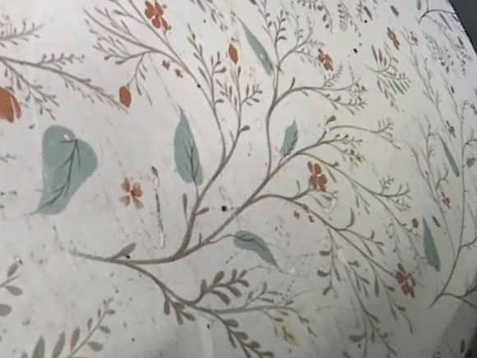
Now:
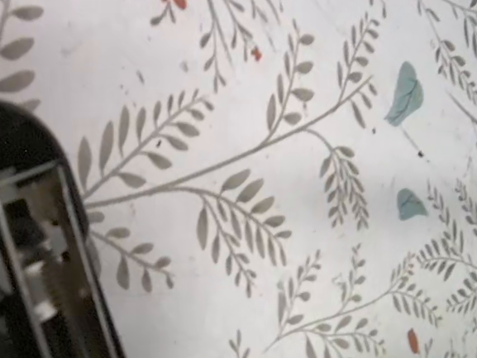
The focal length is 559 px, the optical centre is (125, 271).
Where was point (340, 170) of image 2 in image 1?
out of view
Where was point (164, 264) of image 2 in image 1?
out of view
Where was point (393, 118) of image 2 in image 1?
out of view
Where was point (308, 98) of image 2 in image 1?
out of view
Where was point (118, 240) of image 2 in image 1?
out of view
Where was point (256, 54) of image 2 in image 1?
out of view
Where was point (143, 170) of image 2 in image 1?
out of view
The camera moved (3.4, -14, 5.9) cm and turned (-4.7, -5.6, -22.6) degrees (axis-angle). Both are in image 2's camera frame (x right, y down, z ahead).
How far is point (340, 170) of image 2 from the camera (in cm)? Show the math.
Same point in image 1: out of view, so can't triangulate
Estimated depth ≈ 18.5 cm
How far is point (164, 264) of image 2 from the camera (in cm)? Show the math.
Same point in image 1: out of view, so can't triangulate
Estimated depth ≈ 13.8 cm
